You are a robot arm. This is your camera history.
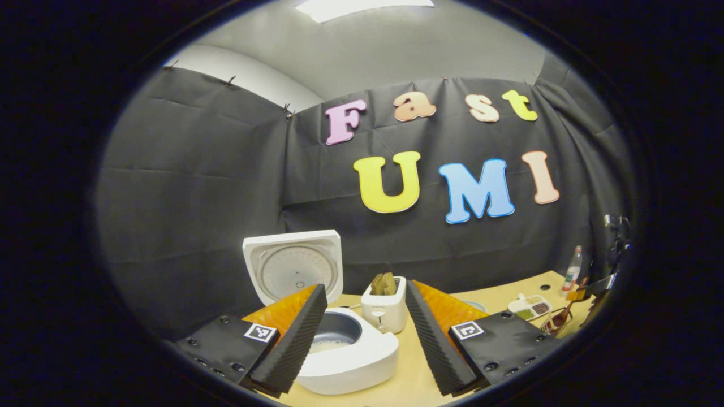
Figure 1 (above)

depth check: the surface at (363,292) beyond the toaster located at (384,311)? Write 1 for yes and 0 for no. 1
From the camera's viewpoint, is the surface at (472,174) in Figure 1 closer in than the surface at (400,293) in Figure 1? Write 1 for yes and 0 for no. 0
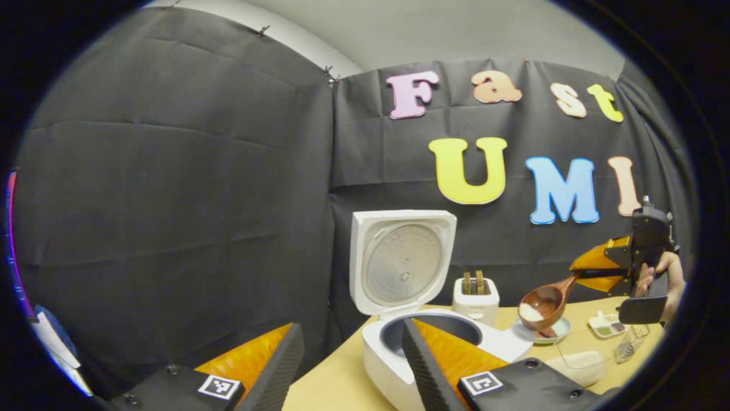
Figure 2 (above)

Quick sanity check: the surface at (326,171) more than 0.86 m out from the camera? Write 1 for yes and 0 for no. 1
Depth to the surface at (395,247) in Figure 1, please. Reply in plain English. From where the picture was taken, the surface at (395,247) in Figure 1 is about 0.885 m away.
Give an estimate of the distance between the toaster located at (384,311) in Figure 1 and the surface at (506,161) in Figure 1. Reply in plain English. The straight-line distance between the toaster located at (384,311) in Figure 1 and the surface at (506,161) in Figure 1 is 0.923 m.
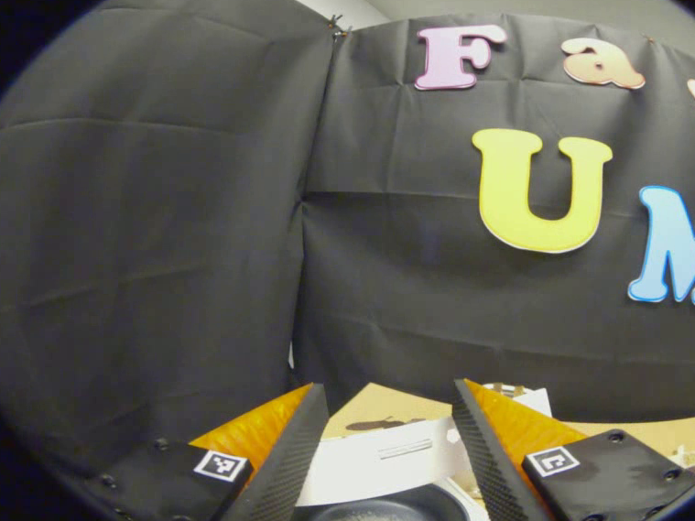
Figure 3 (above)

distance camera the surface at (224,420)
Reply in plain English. The surface at (224,420) appears at a camera distance of 0.798 m.
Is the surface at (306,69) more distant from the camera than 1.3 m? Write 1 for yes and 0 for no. 0
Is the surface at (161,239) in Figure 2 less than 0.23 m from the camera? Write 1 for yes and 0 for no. 0
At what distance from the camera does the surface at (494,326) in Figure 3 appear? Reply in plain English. The surface at (494,326) in Figure 3 sits 0.654 m from the camera.
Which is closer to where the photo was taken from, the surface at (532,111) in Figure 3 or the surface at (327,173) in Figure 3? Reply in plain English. Of the surface at (327,173) in Figure 3 and the surface at (532,111) in Figure 3, the one nearer the lens is the surface at (532,111) in Figure 3.
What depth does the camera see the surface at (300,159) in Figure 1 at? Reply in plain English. The surface at (300,159) in Figure 1 has a depth from the camera of 1.199 m.
